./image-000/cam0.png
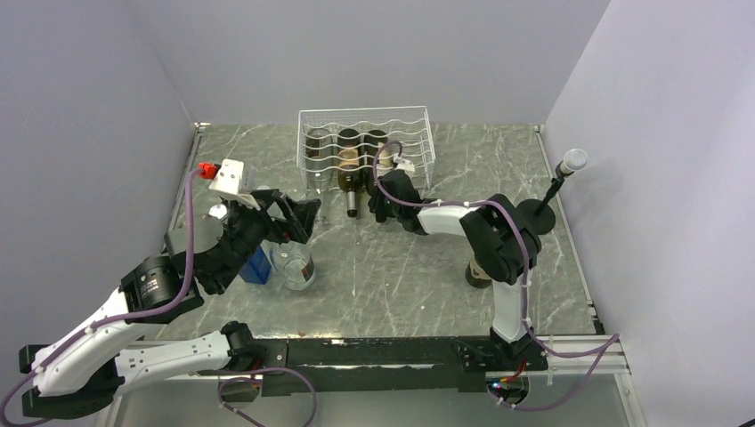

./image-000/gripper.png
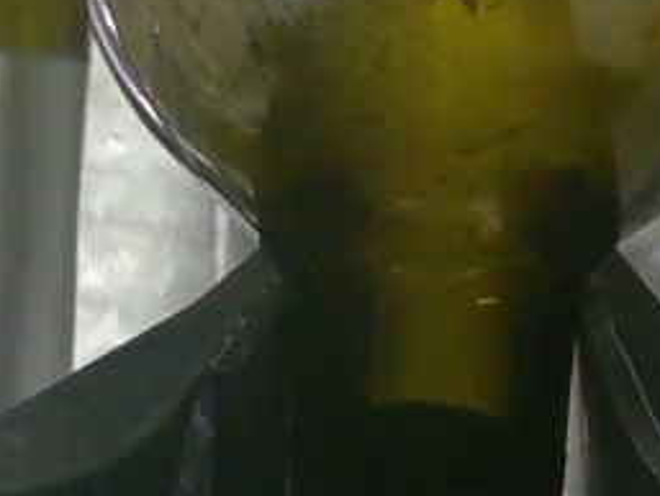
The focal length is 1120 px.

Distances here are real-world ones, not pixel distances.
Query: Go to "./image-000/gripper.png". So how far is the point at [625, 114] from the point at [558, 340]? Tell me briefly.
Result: It's about 2.8 centimeters.
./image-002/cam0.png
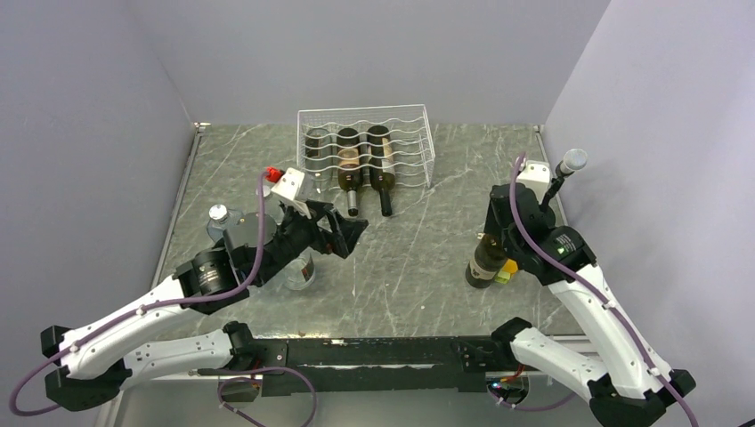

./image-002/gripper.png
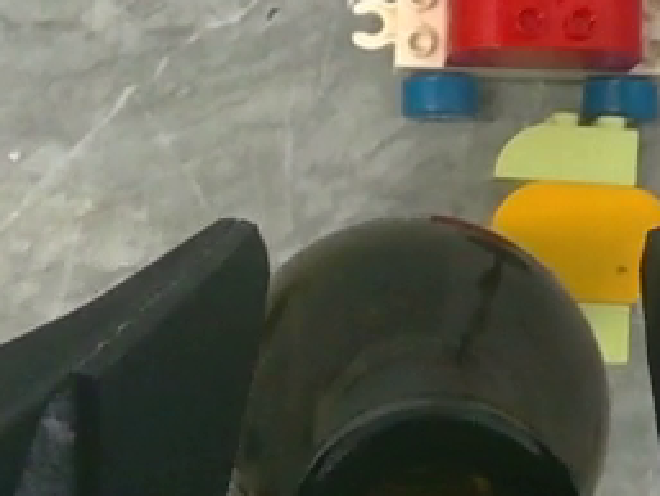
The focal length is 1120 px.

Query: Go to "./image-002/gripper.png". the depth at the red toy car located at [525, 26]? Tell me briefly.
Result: I'd estimate 33.3 centimeters.
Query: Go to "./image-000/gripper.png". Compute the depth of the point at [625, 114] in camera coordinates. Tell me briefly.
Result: 9.1 centimeters.
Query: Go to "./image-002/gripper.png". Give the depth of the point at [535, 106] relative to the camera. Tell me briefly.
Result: It's 39.6 centimeters away.
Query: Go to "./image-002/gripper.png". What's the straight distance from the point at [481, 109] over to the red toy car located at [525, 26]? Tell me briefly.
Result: My estimate is 6.6 centimeters.
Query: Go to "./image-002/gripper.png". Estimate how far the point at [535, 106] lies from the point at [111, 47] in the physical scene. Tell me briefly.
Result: It comes to 15.3 centimeters.
